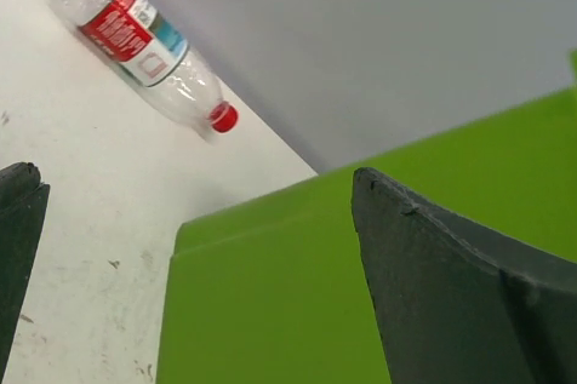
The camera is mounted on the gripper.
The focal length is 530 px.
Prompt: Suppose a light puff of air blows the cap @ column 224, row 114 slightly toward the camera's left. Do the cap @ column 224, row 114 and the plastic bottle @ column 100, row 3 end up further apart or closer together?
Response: closer together

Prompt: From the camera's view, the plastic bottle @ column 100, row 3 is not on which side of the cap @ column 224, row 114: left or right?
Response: right

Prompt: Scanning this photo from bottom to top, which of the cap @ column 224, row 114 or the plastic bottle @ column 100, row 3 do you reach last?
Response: the plastic bottle

